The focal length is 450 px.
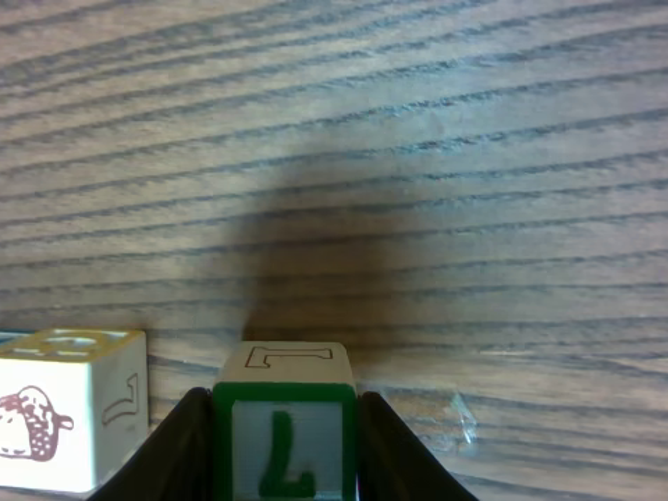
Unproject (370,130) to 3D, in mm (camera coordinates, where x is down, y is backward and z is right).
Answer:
(-31, -117, 9)

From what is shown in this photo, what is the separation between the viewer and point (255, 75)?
118mm

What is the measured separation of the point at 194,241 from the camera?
122mm

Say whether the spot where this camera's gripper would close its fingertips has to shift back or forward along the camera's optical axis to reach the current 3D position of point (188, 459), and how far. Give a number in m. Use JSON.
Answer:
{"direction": "back", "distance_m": 0.024}

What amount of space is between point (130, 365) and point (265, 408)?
52mm

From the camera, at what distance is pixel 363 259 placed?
4.71 inches

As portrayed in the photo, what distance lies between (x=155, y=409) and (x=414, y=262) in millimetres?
84

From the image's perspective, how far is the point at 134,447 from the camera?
11.7 cm

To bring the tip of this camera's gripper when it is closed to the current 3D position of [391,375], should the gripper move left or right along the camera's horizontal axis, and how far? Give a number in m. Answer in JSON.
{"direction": "right", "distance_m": 0.023}

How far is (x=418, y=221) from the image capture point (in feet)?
0.387

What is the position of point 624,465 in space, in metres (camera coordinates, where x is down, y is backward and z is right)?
(0.055, -0.120, 0.073)

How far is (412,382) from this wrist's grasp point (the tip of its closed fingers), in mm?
39

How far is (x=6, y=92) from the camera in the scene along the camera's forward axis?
122mm

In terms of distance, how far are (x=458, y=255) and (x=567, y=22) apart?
2.42 inches

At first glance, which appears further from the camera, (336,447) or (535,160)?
(535,160)

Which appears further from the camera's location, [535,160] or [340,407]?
[535,160]

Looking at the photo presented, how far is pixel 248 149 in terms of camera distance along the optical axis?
11.9cm

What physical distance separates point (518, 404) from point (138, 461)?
9.5cm

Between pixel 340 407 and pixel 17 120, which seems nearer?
pixel 340 407

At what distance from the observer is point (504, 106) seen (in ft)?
0.376

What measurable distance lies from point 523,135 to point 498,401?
0.223 feet

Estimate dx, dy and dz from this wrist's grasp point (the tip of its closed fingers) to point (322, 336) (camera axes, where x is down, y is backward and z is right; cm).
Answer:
(-1.1, -2.7, 0.5)

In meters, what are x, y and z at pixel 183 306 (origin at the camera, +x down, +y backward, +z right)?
(0.016, -0.124, -0.042)

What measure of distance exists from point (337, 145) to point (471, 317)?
5.6 centimetres

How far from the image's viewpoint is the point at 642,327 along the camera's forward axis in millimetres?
117
